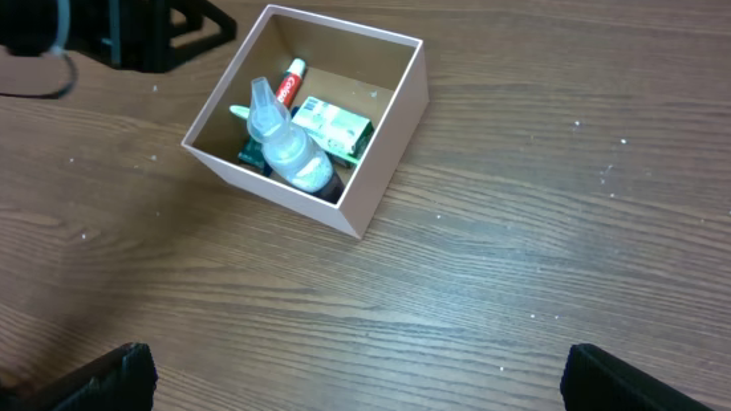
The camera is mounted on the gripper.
Input: how far is point (399,215) from point (656,399) in real life
I need it in inches.
Output: 15.8
Input: Point (415,146) nearer to the lens than point (714,406)?
Output: No.
Input: How much distance separates the camera from point (399,215)? I need it in inches.
Output: 18.4
Input: distance camera point (580,276)
I need it in inches.
Output: 16.2
Input: How much is the distance from point (457,147) to point (455,206)? I need it in inches.
Output: 2.7
Input: Compute the depth of point (455,206) in camera coordinates. I need it in inches.
Output: 18.1
